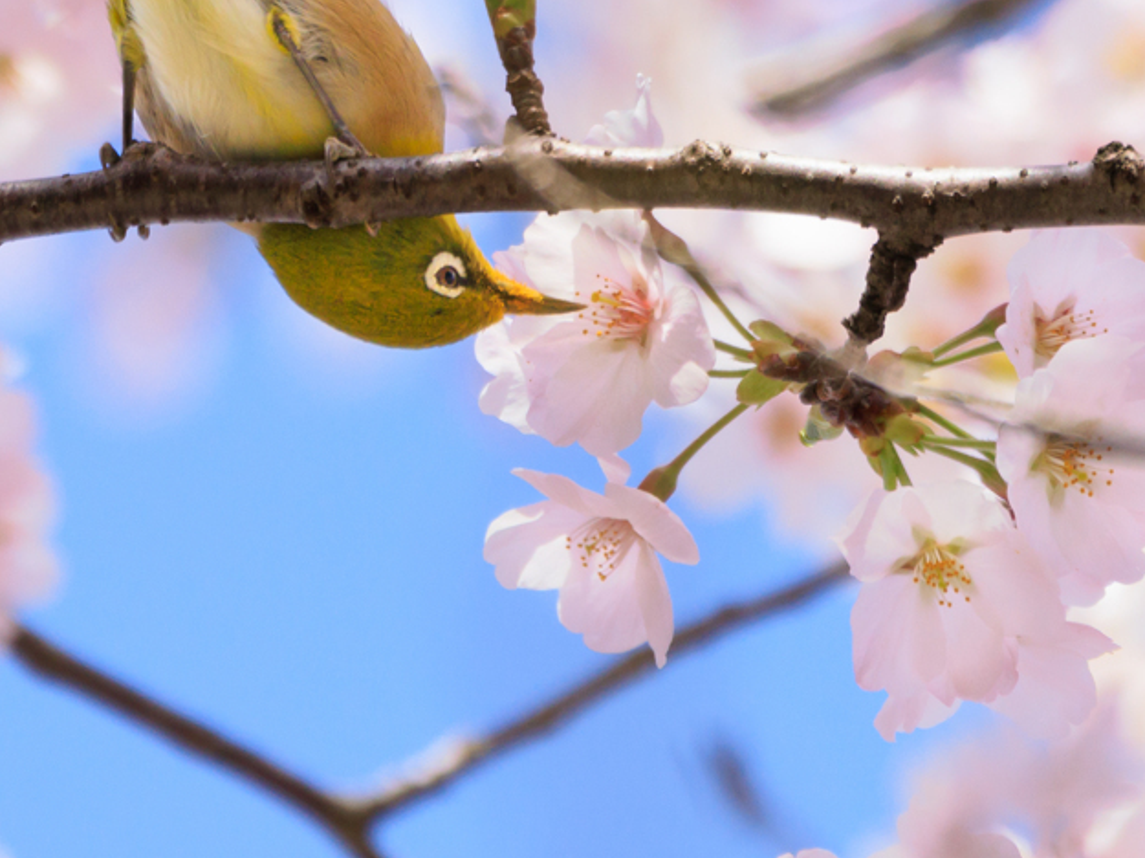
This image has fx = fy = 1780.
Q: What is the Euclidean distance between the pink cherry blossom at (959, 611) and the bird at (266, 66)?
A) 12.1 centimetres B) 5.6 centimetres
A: A)
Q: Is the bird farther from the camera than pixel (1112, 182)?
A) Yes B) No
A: A)
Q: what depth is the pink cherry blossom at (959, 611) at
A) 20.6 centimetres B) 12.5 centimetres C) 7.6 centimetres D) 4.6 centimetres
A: A)
